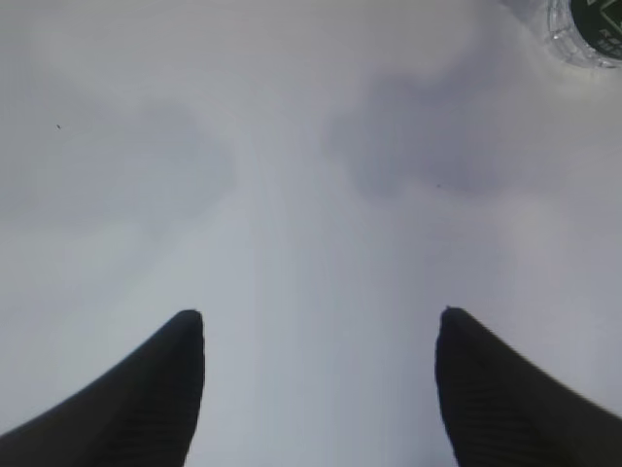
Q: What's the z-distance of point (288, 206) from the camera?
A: 0.261 m.
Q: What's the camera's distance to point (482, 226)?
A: 0.263 m.
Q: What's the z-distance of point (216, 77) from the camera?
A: 0.257 m.
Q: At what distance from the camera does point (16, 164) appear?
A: 0.257 m.
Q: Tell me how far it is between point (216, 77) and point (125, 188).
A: 0.077 m.
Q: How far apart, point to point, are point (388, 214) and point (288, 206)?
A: 0.055 m.
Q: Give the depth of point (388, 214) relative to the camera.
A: 0.262 m.
